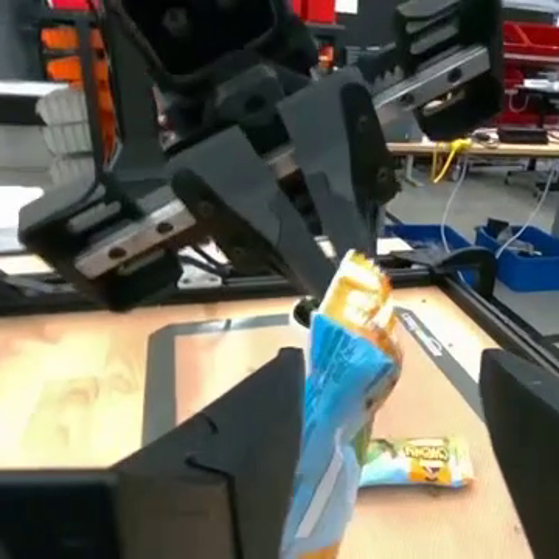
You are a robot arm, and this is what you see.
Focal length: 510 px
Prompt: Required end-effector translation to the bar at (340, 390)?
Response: Left: 1.2 centimeters, then down: 1.1 centimeters, then forward: 0.9 centimeters

